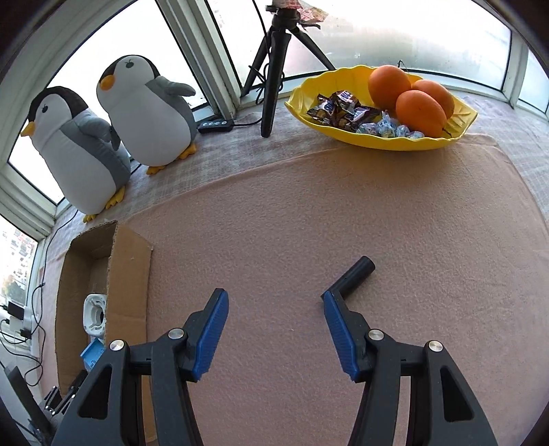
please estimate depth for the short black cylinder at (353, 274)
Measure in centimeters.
The short black cylinder at (353, 274) has a depth from the camera of 16.5 centimeters.

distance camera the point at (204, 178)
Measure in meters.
The z-distance from the camera to the point at (204, 178) is 0.281 meters.

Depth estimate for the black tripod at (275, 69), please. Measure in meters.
Seen from the camera, the black tripod at (275, 69) lies at a depth of 0.213 meters.

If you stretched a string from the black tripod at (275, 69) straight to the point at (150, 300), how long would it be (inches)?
The vector from the black tripod at (275, 69) to the point at (150, 300) has a length of 13.0 inches.

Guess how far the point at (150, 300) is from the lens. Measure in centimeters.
Along the camera's viewing axis, the point at (150, 300) is 21.3 centimeters out.

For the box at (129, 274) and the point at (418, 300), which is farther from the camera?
Given the box at (129, 274) and the point at (418, 300), the farther one from the lens is the box at (129, 274).

